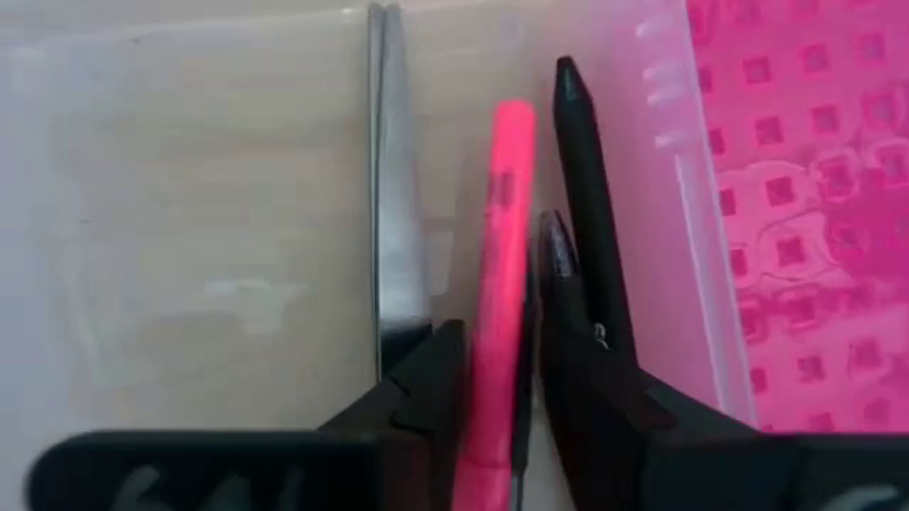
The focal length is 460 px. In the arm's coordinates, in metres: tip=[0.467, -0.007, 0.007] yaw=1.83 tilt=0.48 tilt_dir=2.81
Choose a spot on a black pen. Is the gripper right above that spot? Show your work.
Black pen: pixel (585, 213)
Where the gripper would land: (501, 335)
Gap right in the picture ≈ 0.014 m
Gap up in the picture ≈ 0.027 m
Picture right, in the arm's axes = (cos(yaw), sin(yaw)) = (cos(1.83), sin(1.83)) = (-0.256, 0.967)
Picture up, in the arm's axes = (-sin(yaw), cos(yaw)) = (-0.967, -0.256)
Move = gap right × picture right + gap up × picture up = 0.014 × (-0.256, 0.967) + 0.027 × (-0.967, -0.256) = (-0.030, 0.007) m
Target = tip + move = (0.467, -0.007) + (-0.030, 0.007) = (0.437, 0.000) m
Length of the move = √((-0.030)² + 0.007²) = 0.031 m
Lined up (within 0.02 m)? 0.031 ≥ 0.02, so no
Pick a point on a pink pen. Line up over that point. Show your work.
Pink pen: pixel (500, 243)
Where the gripper would land: (501, 335)
Gap right in the picture ≈ -0.007 m
Gap up in the picture ≈ 0.020 m
Picture right, in the arm's axes = (cos(yaw), sin(yaw)) = (cos(1.83), sin(1.83)) = (-0.256, 0.967)
Picture up, in the arm's axes = (-sin(yaw), cos(yaw)) = (-0.967, -0.256)
Move = gap right × picture right + gap up × picture up = -0.007 × (-0.256, 0.967) + 0.020 × (-0.967, -0.256) = (-0.018, -0.012) m
Target = tip + move = (0.467, -0.007) + (-0.018, -0.012) = (0.449, -0.019) m
Length of the move = √((-0.018)² + (-0.012)²) = 0.022 m
Lined up before the move (within 0.02 m)? 0.022 ≥ 0.02, so no
